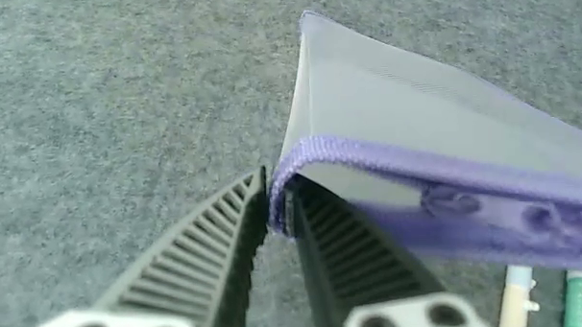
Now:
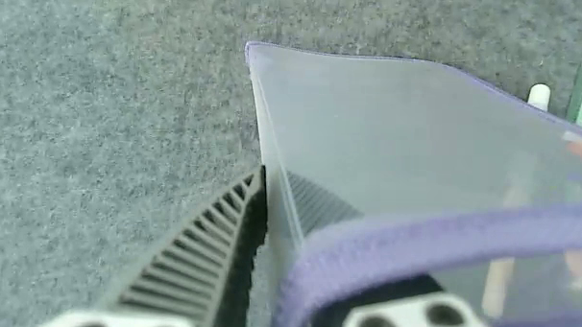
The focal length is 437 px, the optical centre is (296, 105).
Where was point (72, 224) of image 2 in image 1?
out of view
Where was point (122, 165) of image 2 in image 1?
[75, 228]
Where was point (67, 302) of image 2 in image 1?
out of view
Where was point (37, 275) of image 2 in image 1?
out of view
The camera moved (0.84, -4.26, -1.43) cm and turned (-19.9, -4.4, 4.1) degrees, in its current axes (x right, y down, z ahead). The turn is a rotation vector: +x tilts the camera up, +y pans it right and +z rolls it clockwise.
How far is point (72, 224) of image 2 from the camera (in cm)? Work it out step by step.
Same point in image 1: out of view, so can't triangulate
Depth ≈ 22.9 cm
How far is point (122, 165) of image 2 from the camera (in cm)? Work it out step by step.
Same point in image 1: (75, 228)
Lens distortion: small
With the camera's turn undone = (75, 228) rotated by (19.9, 4.4, -4.1) degrees = (127, 85)
Disparity in y = 85 − 165 = -80 px
Pixels from centre = 85 − 105 = -20 px
Depth = (focal length × move down − pixels from centre × move ahead) / disparity = (437 × (-4.26) − (-20) × (-1.43)) / (-80) = (-1861.62 − 28.6) / (-80) = -1890.22 / (-80) = 23.6 cm
